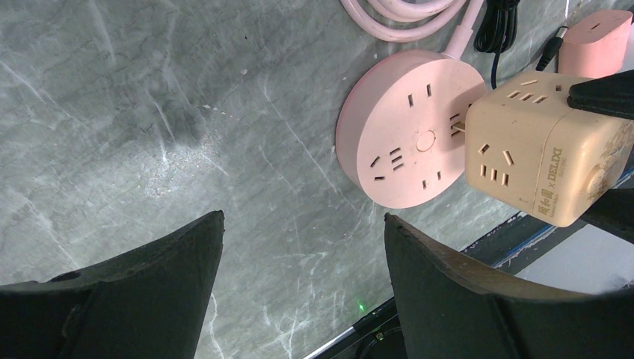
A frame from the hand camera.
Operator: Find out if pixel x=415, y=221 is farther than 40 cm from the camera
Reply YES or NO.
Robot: NO
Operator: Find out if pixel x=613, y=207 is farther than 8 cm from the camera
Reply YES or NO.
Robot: YES
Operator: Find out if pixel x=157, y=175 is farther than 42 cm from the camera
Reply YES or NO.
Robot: NO
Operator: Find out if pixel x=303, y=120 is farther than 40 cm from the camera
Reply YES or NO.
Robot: NO
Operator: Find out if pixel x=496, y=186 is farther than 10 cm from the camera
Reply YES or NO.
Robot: YES
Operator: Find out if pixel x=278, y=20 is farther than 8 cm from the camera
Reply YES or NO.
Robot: YES
